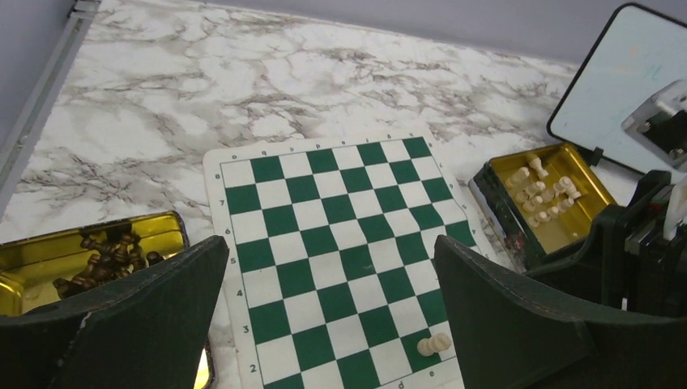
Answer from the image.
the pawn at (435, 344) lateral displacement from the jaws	right: 9 cm
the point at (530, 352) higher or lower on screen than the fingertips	lower
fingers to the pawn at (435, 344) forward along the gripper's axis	3 cm
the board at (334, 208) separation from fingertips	29 cm
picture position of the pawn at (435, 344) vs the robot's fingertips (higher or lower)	lower
